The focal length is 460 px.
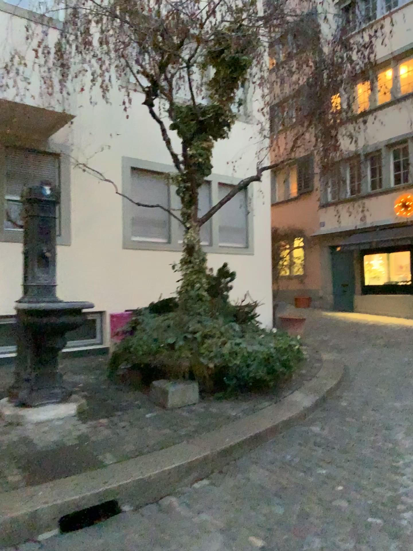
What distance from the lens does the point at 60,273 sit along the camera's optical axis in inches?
196

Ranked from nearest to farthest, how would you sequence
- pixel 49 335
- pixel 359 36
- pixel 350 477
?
1. pixel 350 477
2. pixel 359 36
3. pixel 49 335

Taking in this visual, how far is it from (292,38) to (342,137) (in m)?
0.99

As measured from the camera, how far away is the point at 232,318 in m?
4.97

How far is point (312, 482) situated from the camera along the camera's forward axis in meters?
3.01

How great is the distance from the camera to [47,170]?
4336 mm

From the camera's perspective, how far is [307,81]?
159 inches

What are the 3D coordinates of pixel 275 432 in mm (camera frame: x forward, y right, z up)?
(4012, 612, -1430)

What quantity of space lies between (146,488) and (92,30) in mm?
3139

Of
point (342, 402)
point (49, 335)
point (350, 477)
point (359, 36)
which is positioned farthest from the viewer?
point (342, 402)

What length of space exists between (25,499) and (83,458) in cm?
50

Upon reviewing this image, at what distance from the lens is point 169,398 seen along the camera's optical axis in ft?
14.2

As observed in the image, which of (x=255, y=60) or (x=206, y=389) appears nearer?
(x=255, y=60)

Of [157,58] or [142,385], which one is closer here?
[157,58]

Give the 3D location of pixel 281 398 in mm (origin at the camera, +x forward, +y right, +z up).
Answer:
(4641, 773, -1305)

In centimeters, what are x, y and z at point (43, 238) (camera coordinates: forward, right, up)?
(432, -154, 29)

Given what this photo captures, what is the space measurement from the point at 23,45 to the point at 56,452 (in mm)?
3085

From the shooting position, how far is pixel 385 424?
4.11 meters

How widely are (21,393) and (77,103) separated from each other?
105 inches

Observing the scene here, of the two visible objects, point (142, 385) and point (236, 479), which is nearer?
point (236, 479)

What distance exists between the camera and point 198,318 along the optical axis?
4.86 meters

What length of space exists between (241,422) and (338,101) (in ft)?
9.78

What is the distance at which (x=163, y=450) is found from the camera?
324cm
